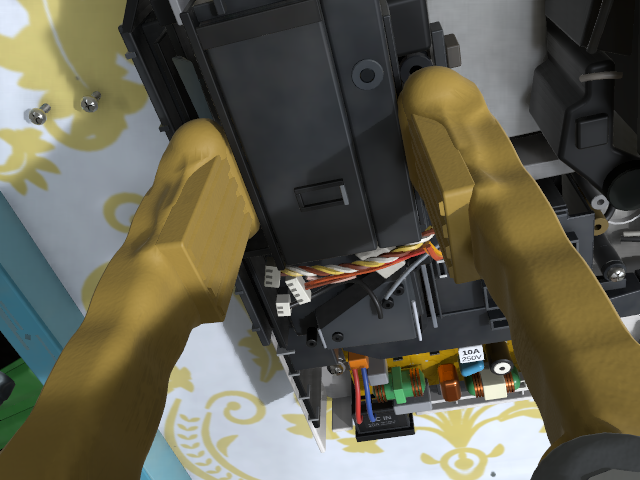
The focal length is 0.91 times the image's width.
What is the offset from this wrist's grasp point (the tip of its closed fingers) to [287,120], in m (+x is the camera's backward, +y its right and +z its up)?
(0.012, -0.008, 0.005)

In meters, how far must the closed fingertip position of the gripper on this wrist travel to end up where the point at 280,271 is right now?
0.037

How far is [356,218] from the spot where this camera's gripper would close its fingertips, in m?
0.017

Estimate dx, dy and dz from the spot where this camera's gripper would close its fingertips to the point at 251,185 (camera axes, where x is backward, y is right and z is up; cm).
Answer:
(0.3, -1.6, -0.8)

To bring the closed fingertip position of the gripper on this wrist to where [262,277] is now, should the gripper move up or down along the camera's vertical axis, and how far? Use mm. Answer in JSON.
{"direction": "down", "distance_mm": 31}

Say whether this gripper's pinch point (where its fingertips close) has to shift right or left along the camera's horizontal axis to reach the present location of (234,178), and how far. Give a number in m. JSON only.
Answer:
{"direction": "left", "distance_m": 0.020}

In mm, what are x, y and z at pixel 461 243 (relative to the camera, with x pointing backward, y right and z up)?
(-102, 25, -1)

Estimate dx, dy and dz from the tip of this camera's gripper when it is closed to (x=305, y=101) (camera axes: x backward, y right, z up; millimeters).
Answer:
(15, -4, 8)

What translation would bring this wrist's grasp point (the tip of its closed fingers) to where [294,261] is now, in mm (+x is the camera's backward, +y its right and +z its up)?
(-12, -7, -25)

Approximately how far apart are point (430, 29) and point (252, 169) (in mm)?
52

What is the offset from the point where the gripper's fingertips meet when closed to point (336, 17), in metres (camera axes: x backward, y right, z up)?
(0.024, 0.002, 0.022)

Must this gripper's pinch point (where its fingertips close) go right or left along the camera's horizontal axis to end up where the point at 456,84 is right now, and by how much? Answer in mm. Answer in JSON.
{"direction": "right", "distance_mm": 26}

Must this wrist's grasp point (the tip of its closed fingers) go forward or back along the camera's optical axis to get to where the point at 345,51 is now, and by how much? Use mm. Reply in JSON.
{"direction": "back", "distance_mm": 20}

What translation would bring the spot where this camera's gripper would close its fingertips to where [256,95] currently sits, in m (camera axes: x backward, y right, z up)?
(0.015, -0.014, 0.010)

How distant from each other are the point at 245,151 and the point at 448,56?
0.171ft

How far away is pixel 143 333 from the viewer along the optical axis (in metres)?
0.097

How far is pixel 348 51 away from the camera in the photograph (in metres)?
0.115

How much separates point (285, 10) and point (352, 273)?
72 mm

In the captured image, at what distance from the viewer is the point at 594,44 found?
0.138 meters

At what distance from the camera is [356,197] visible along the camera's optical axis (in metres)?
0.134
